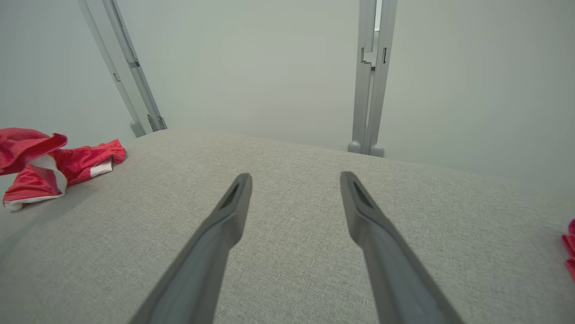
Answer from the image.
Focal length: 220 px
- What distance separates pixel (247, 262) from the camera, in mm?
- About 225 millimetres
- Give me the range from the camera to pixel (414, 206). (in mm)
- About 269 millimetres
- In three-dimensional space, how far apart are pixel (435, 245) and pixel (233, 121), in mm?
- About 808 millimetres
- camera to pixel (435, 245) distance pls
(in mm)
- About 221 millimetres
